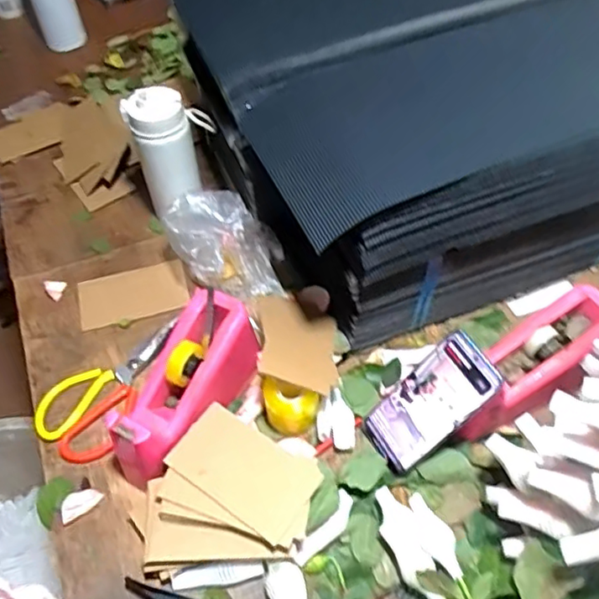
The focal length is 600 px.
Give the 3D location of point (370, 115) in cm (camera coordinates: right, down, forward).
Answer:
(9.1, -23.7, 77.9)

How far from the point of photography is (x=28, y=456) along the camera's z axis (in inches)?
48.42

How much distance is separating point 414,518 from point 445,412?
0.108 metres

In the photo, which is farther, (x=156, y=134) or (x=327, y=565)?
(x=156, y=134)

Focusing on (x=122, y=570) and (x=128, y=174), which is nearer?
(x=122, y=570)

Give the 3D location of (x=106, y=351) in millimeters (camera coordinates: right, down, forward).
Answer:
(-234, 62, 732)

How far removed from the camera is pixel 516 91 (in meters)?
0.837

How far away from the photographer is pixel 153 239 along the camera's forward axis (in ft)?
2.747

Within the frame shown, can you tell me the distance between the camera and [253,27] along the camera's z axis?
1005 mm

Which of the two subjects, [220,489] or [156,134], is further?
[156,134]

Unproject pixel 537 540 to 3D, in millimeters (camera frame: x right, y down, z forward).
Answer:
(208, 211, 528)

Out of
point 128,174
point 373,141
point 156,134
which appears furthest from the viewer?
point 128,174

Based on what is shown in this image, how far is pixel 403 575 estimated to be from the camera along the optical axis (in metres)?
0.556

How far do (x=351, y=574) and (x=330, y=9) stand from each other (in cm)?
92.7

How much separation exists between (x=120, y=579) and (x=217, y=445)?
0.159 metres

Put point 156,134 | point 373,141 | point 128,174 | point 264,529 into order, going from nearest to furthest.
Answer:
point 264,529, point 156,134, point 373,141, point 128,174

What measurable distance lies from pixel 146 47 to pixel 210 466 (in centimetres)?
80.7

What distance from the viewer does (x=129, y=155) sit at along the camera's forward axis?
0.900 m

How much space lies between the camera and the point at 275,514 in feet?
1.868

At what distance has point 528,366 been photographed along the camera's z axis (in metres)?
0.637

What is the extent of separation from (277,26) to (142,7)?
426mm

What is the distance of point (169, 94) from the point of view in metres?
0.740

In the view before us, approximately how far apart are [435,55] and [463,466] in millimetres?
488
